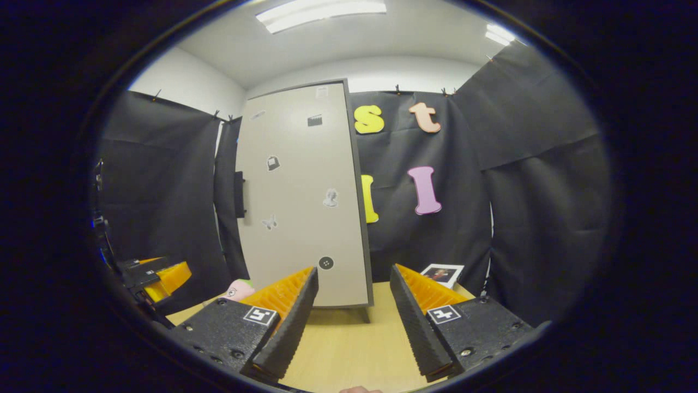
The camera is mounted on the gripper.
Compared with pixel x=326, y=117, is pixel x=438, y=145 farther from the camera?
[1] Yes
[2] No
1
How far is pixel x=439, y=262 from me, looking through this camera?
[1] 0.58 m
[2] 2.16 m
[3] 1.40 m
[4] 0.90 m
4
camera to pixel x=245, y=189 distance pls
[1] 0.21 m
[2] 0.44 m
2
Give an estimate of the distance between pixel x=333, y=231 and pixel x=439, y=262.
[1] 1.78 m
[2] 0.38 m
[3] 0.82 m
3
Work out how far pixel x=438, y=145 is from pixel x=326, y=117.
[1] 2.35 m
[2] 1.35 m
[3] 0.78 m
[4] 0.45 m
3
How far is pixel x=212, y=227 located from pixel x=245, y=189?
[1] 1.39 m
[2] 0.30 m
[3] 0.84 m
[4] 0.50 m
3
